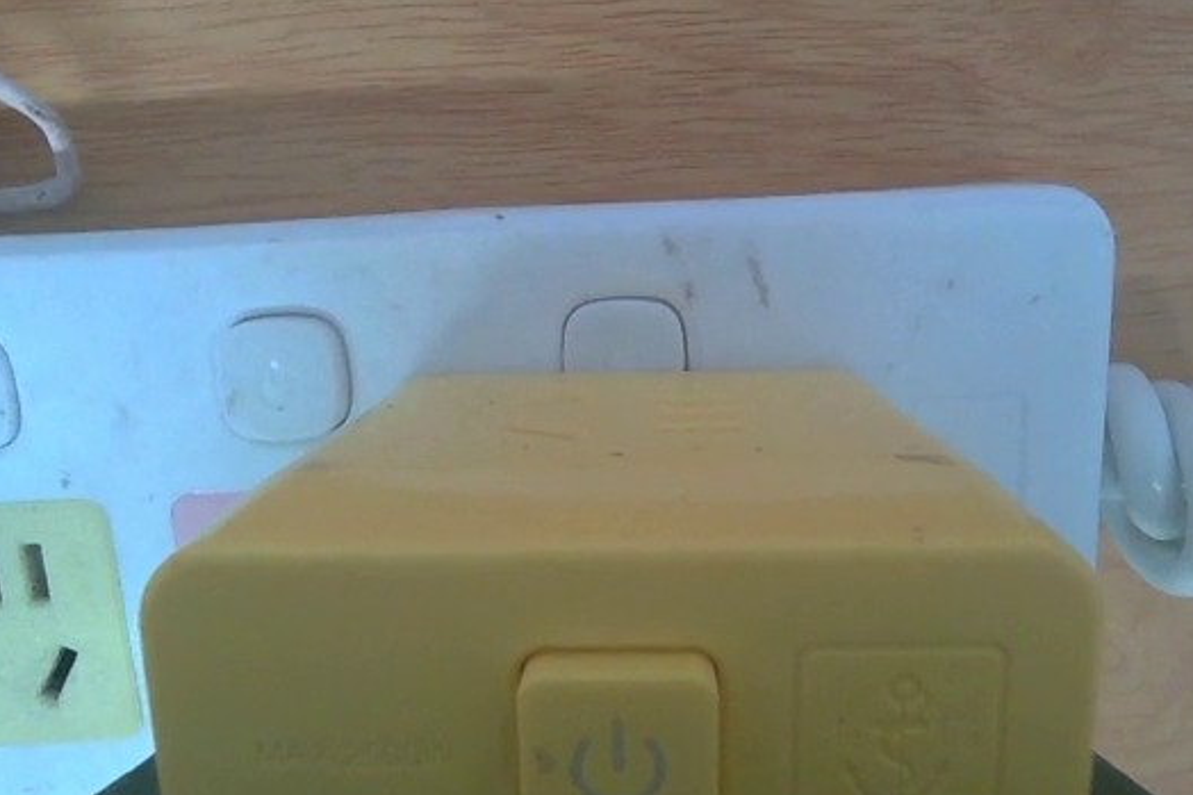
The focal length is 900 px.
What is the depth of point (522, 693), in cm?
5.2
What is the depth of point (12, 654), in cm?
11.5
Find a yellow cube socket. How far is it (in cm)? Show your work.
Location: (684, 659)
Edges: (146, 659), (1096, 659)
Span in pixels = 1096 − 146 = 950 px
Real span ≈ 5.8 cm
Distance from the camera = focal length × real span ÷ span in pixels = 900 × 5.8 ÷ 950 = 5.5 cm
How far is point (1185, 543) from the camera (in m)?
0.118
